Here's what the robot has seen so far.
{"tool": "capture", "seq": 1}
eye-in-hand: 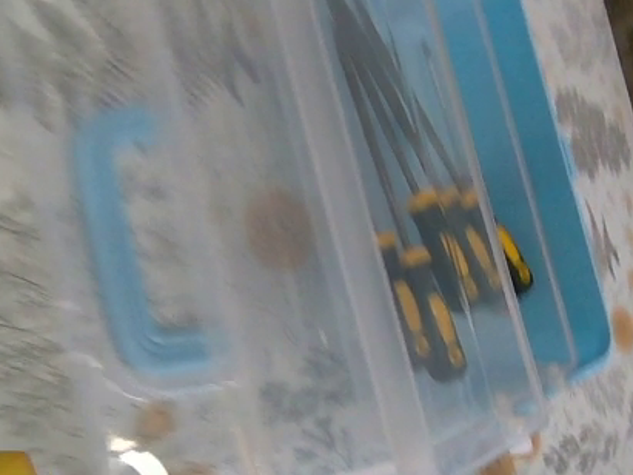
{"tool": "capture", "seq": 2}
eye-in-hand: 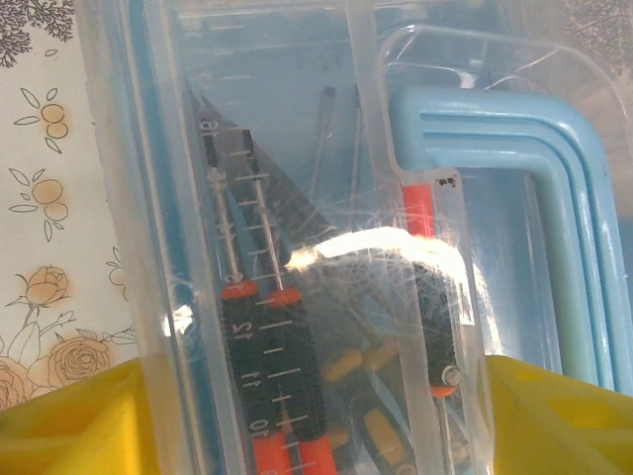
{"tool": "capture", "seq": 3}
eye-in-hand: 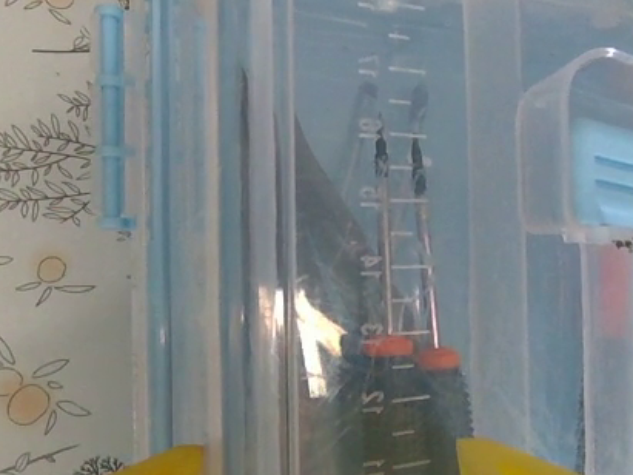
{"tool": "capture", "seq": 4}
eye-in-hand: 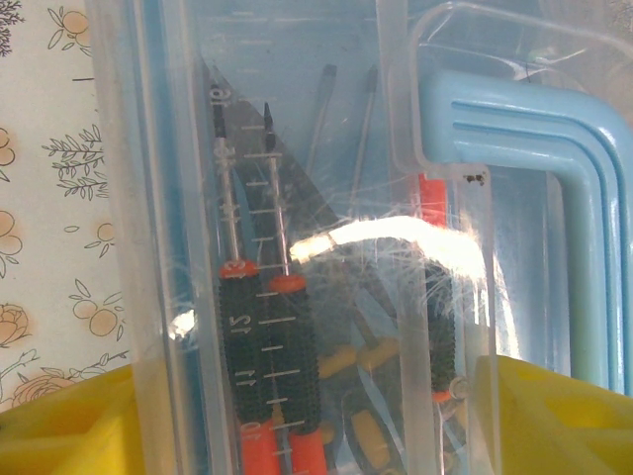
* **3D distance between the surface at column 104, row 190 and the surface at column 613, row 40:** 32.6cm
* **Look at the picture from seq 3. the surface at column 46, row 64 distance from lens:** 19.4cm
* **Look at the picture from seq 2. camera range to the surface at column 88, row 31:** 18.5cm
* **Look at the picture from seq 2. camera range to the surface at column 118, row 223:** 18.8cm
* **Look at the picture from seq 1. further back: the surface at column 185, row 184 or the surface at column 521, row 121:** The surface at column 521, row 121
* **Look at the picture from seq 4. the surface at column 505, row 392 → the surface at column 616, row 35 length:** 29.2cm
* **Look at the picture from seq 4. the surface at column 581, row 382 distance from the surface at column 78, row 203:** 19.5cm
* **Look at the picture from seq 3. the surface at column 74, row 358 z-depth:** 19.0cm
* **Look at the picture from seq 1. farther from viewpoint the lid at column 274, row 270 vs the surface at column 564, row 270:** The surface at column 564, row 270
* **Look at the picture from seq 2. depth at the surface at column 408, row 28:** 22.4cm
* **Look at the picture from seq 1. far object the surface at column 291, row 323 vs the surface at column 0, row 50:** The surface at column 291, row 323
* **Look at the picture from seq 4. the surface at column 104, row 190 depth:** 17.8cm
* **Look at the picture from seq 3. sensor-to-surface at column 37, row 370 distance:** 18.7cm
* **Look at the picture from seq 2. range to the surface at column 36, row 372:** 17.9cm
